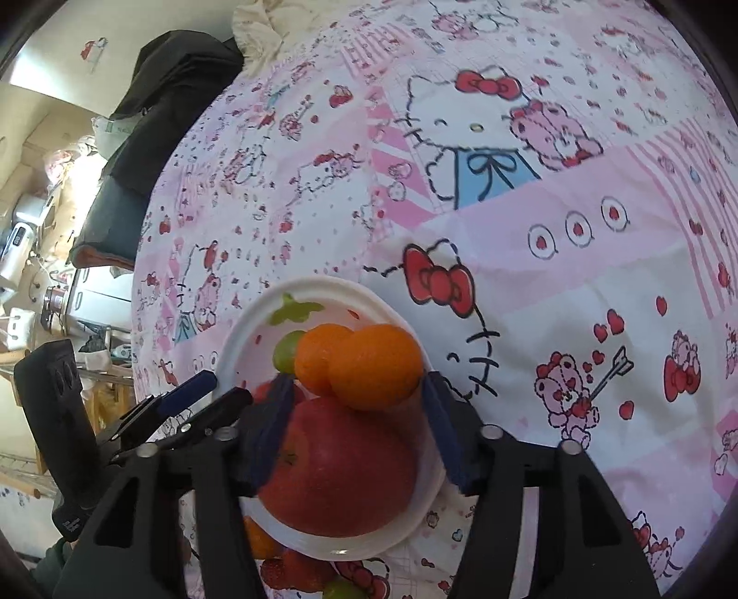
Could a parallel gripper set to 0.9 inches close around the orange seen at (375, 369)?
no
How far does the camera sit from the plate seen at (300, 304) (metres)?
0.198
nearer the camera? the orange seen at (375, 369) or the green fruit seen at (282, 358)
orange
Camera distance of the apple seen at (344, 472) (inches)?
4.1
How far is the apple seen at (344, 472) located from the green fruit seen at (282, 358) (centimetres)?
9.8
